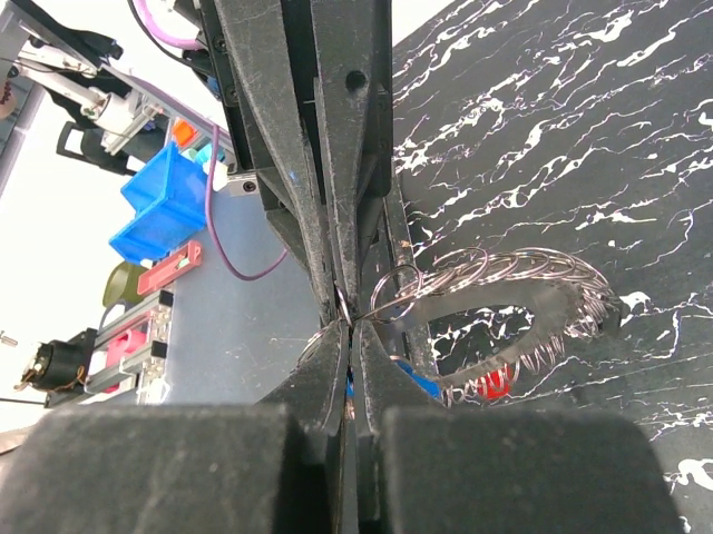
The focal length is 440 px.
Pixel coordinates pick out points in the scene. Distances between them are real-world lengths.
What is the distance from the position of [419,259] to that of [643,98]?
276mm

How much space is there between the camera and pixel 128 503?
0.03 m

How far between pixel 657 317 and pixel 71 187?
282.0 centimetres

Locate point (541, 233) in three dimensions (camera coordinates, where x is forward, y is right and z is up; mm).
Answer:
(436, 185, 39)

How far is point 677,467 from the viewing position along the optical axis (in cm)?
30.8

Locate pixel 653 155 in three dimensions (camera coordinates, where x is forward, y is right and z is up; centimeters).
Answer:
(39.6, 27.2, 10.7)

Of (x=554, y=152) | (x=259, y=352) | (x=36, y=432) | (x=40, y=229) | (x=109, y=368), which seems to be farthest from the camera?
(x=40, y=229)

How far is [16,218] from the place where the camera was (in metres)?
2.20

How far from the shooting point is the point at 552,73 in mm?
497

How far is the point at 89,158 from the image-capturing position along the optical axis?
1649 mm

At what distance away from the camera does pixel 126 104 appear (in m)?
1.31

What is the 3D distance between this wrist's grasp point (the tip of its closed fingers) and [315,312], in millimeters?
453

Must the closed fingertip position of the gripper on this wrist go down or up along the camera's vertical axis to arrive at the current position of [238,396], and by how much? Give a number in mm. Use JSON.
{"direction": "down", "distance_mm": 163}

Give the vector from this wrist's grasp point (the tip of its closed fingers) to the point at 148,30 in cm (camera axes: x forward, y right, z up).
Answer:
(15.8, -14.7, 19.1)

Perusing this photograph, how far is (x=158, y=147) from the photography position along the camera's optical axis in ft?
4.67

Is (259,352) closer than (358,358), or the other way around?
(358,358)

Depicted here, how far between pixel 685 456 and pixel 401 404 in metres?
0.34

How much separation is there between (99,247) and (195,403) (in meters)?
2.17

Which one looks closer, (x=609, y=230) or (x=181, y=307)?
(x=609, y=230)

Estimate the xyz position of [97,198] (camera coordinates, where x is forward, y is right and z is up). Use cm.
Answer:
(250.6, -150.3, 42.2)

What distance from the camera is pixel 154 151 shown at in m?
1.44

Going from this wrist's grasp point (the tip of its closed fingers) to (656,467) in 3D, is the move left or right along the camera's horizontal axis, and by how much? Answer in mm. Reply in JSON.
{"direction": "right", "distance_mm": 23}

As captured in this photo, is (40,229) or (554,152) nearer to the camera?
(554,152)

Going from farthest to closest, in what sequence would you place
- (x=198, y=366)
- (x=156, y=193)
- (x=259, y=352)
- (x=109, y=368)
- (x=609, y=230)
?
1. (x=156, y=193)
2. (x=109, y=368)
3. (x=198, y=366)
4. (x=259, y=352)
5. (x=609, y=230)

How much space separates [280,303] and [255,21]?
53.4 cm

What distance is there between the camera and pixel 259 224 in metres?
0.77

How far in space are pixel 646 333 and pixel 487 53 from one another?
1.343 feet
